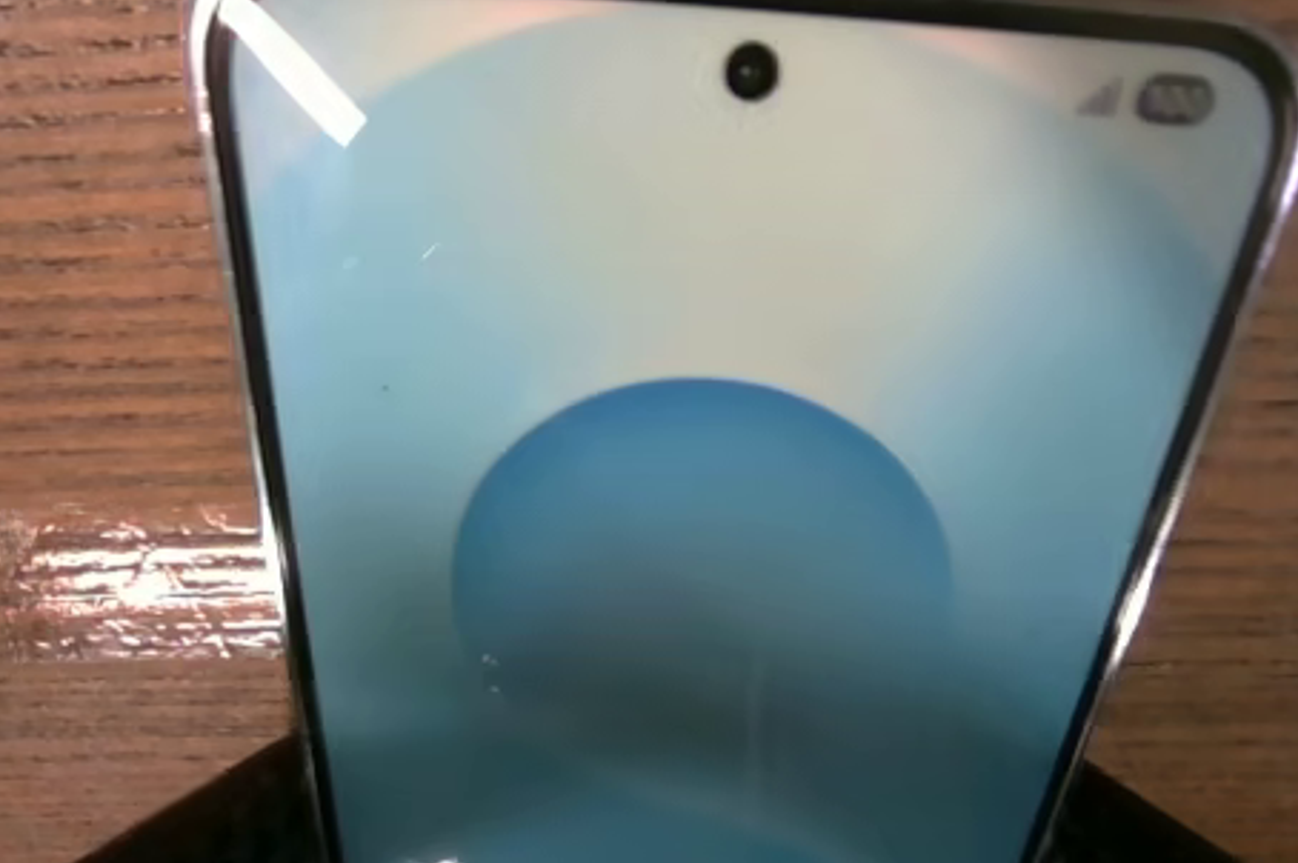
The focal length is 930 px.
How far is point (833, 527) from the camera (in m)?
0.073
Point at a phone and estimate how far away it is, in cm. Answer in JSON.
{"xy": [747, 264], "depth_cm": 6.4}
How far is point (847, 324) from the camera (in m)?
0.066
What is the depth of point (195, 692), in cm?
9.2
